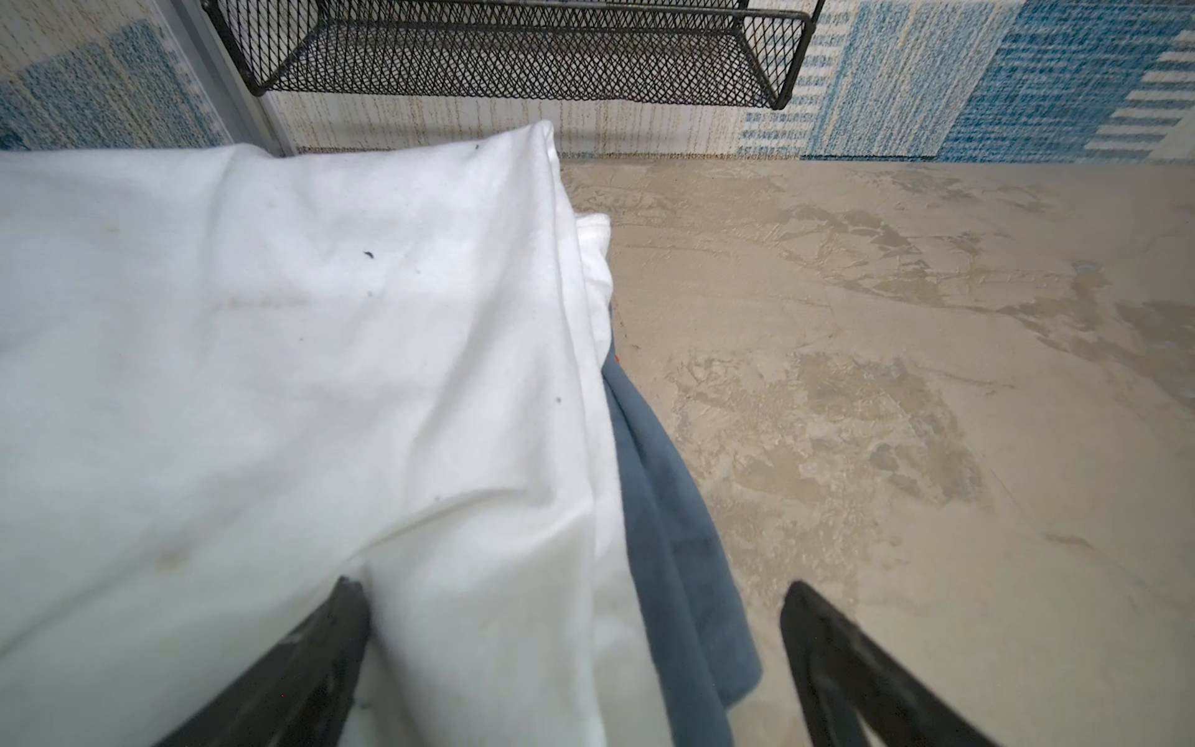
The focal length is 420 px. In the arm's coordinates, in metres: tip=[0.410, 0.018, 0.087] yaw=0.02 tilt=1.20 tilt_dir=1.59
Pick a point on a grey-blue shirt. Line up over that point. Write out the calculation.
Grey-blue shirt: at (673, 536)
Where the gripper would land: (572, 603)
Error right in the image ≈ 0.037 m
Error up in the image ≈ 0.031 m
Image right, in the arm's axes = (cos(yaw), sin(yaw)) = (cos(0.02), sin(0.02)) = (1.000, 0.020)
Image up, in the arm's axes = (-sin(yaw), cos(yaw)) = (-0.020, 1.000)
Move = error right * image right + error up * image up = 0.037 * (1.000, 0.020) + 0.031 * (-0.020, 1.000) = (0.036, 0.032) m
Goal = tip + move = (0.410, 0.018) + (0.036, 0.032) = (0.446, 0.050) m
Distance to move = sqrt(0.036^2 + 0.032^2) = 0.048 m
Lined up to begin with (within 0.02 m)? 0.048 >= 0.02, so no
